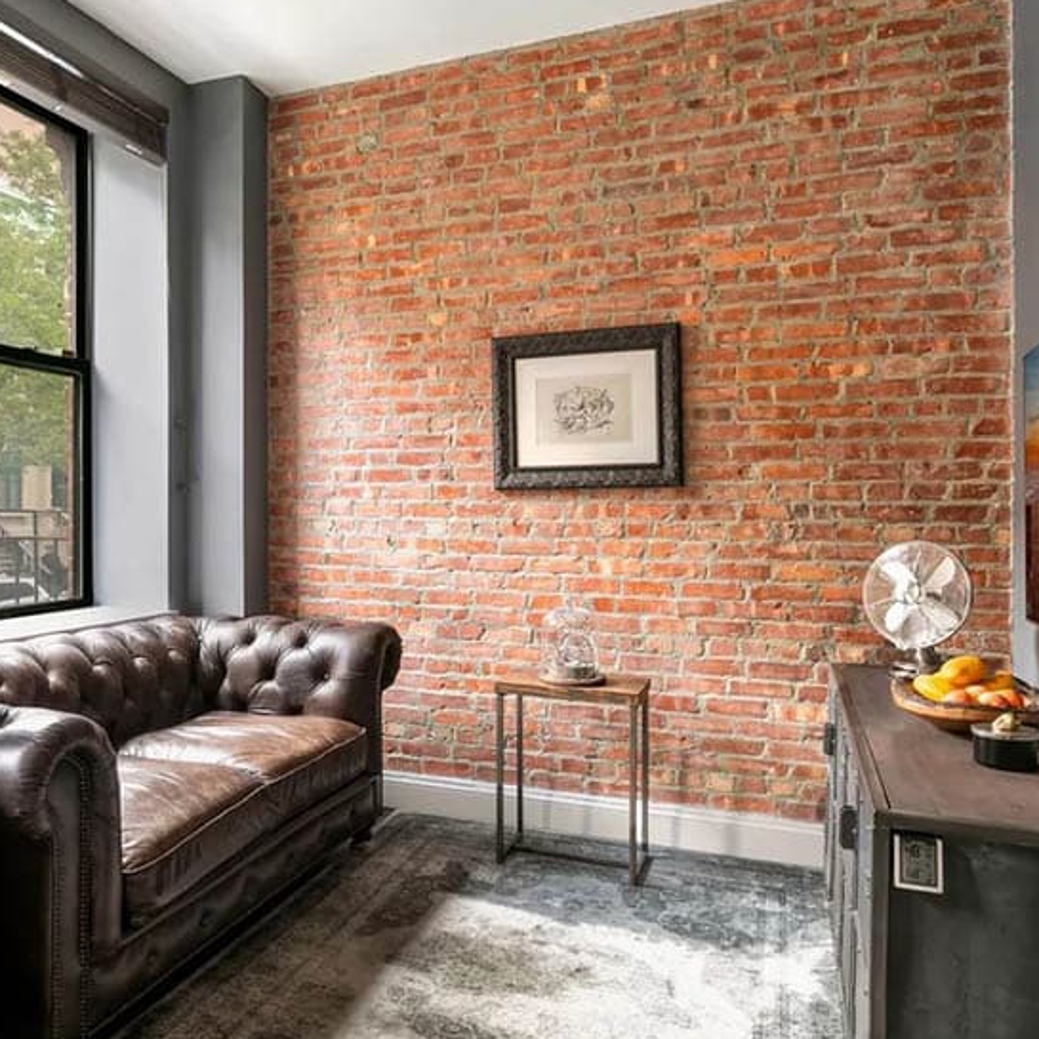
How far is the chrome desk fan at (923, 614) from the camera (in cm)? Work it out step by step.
Endpoints: (916, 540), (916, 673)
Real size ≈ 37.0 cm
Size in the image = 673 - 540 = 133 px
Focal length ≈ 910 px
Depth = focal length × real size / size in the image = 910 × 37.0 / 133 = 253.2 cm
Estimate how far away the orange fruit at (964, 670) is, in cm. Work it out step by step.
Endpoints: (936, 674), (985, 664)
Real size ≈ 11.8 cm
Size in the image = √((985 - 936)² + (674 - 664)²) = 50 px
Depth = focal length × real size / size in the image = 910 × 11.8 / 50 = 214.8 cm
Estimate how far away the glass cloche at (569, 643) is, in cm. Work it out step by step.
Endpoints: (573, 601), (573, 685)
Real size ≈ 30.4 cm
Size in the image = 685 - 601 = 84 px
Depth = focal length × real size / size in the image = 910 × 30.4 / 84 = 329.3 cm
